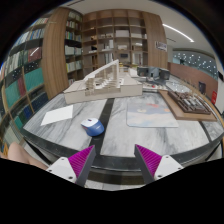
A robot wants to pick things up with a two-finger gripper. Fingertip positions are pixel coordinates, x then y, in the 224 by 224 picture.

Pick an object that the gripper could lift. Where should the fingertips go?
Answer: [[85, 134], [104, 126]]

